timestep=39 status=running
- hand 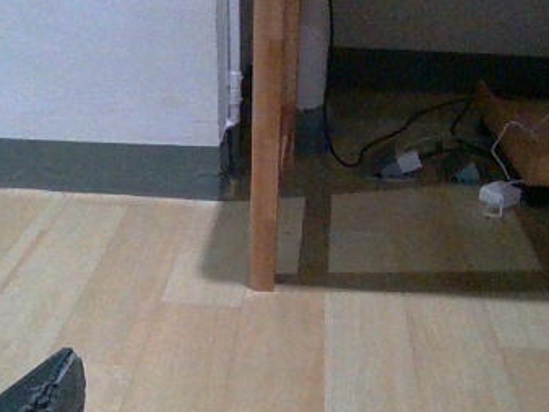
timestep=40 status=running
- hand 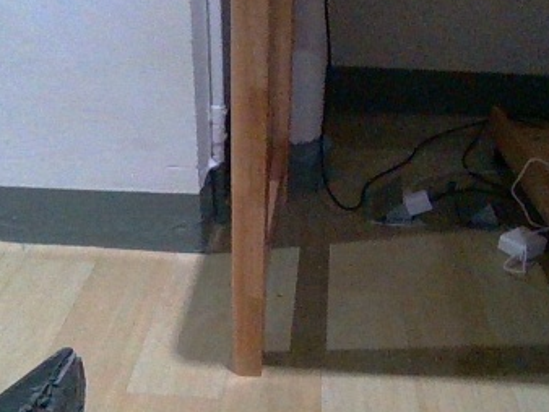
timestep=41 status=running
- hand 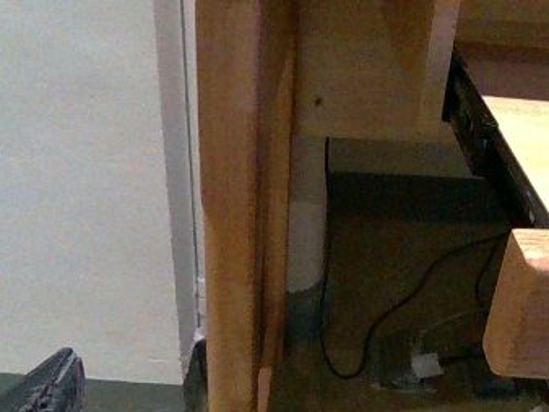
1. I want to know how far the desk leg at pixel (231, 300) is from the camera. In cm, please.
46.5 cm
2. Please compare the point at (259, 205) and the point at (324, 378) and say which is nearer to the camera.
the point at (259, 205)
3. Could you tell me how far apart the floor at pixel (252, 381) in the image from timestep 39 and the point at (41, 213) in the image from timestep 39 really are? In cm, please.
56.6 cm
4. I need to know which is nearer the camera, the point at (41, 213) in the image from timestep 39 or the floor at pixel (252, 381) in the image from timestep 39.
the floor at pixel (252, 381) in the image from timestep 39
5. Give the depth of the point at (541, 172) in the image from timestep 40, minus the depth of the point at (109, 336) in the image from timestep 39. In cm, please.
32.9 cm
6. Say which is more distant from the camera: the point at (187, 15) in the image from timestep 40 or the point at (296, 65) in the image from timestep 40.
the point at (296, 65) in the image from timestep 40
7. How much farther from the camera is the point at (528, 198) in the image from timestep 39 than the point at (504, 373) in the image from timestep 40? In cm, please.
44.0 cm
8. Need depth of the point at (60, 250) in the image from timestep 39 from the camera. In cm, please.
106.7 cm
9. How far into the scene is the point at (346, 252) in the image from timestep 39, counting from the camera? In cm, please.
108.7 cm
